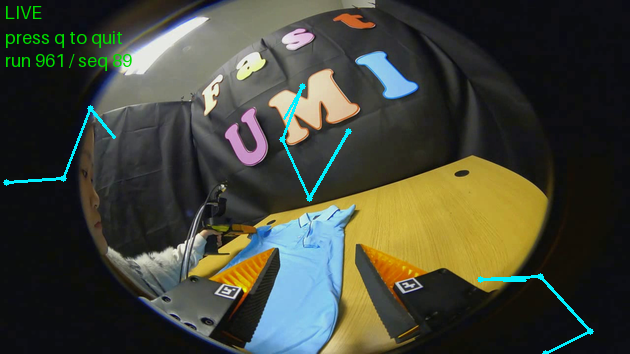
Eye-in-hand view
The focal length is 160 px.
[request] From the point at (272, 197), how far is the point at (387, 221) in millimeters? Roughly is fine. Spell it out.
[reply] Six hundred fifty-one millimetres
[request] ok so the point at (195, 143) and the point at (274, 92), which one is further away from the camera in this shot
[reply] The point at (195, 143)
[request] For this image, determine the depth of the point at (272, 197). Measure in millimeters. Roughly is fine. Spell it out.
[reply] Eight hundred forty-six millimetres
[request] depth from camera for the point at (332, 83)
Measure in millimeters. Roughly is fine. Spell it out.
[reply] Five hundred seventy-four millimetres
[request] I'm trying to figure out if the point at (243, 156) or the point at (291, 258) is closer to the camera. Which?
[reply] The point at (291, 258)
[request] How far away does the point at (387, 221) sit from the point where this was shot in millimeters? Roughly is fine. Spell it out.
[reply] Three hundred fifty-two millimetres
